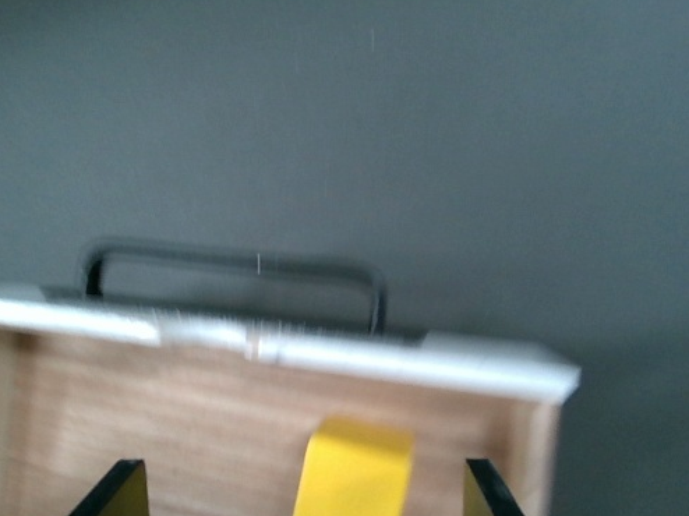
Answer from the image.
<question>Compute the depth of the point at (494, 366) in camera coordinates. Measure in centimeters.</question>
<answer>About 23.3 centimeters from the camera.</answer>
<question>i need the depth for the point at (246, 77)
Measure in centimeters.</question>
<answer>It's 41.3 centimeters away.</answer>
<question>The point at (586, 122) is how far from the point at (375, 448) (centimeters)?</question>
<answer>It's about 26.9 centimeters.</answer>
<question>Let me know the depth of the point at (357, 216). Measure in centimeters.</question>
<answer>40.4 centimeters or so.</answer>
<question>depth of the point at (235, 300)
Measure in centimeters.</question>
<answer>Close to 41.5 centimeters.</answer>
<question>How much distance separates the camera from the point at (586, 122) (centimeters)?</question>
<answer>The depth is 38.6 centimeters.</answer>
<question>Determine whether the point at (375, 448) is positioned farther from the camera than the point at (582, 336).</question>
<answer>No</answer>
